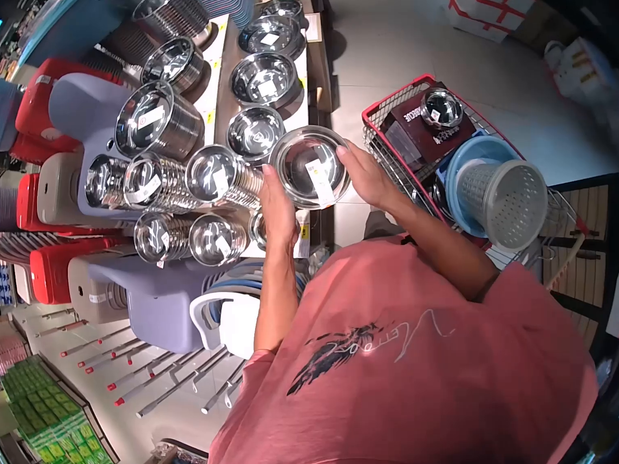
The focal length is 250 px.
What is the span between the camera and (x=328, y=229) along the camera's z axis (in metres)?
1.407

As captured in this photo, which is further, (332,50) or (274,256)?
(332,50)

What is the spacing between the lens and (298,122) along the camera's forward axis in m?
0.666

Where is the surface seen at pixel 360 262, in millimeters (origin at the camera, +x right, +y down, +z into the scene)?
(85, 50, 406)

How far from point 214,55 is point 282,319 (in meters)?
0.728

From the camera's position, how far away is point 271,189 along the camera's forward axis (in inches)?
14.06

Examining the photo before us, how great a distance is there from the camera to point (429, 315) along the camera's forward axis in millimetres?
221

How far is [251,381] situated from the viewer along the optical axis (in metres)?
0.315

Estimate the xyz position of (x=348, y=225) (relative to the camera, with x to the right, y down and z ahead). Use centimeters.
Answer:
(23.0, -3.9, 145.1)

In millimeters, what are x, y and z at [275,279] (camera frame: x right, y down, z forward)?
(-53, 73, 381)

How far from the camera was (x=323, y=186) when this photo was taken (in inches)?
16.16

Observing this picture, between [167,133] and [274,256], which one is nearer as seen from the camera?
[274,256]

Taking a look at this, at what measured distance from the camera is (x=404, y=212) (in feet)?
1.166

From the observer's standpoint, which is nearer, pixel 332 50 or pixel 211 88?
pixel 211 88

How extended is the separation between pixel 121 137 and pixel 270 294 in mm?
487

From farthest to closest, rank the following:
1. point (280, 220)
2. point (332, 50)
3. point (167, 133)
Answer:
point (332, 50) > point (167, 133) > point (280, 220)

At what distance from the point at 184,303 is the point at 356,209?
107.6cm

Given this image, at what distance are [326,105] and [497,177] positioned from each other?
1096 mm

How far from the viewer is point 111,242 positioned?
1067mm

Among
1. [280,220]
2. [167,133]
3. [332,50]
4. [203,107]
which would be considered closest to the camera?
[280,220]

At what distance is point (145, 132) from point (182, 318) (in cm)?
62.5

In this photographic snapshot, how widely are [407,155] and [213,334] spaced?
93.5cm

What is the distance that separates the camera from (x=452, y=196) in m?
0.655
